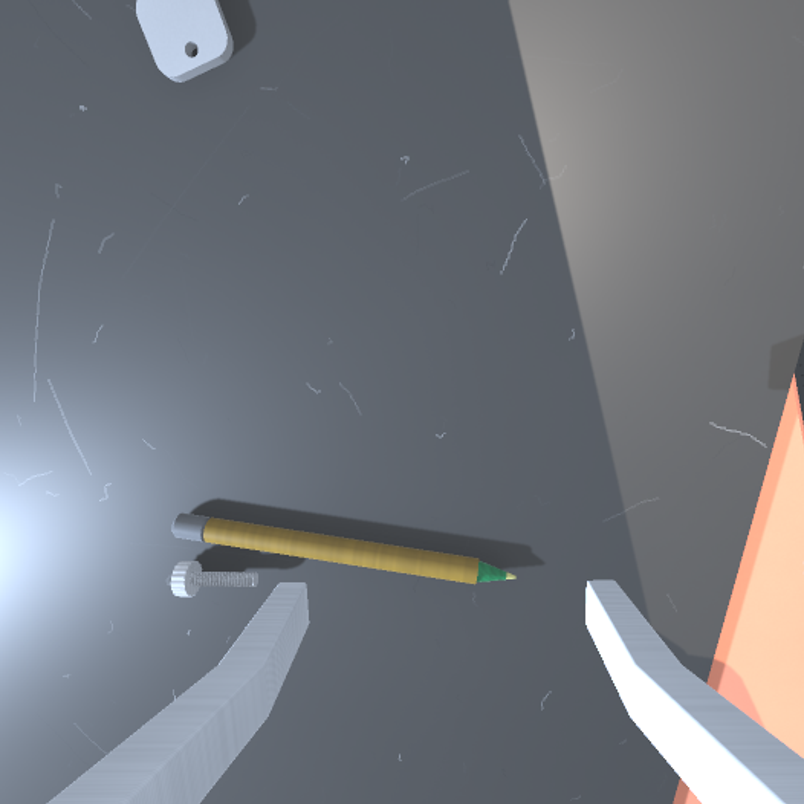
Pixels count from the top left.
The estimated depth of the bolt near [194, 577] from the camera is 0.18 m.
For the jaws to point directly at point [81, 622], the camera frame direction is down.
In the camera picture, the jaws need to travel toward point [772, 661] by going down.
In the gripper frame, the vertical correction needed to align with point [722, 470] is 0.02 m up.
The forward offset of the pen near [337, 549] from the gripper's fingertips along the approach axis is 0.05 m.
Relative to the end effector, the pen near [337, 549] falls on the left.
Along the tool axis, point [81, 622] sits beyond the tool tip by 0.06 m.
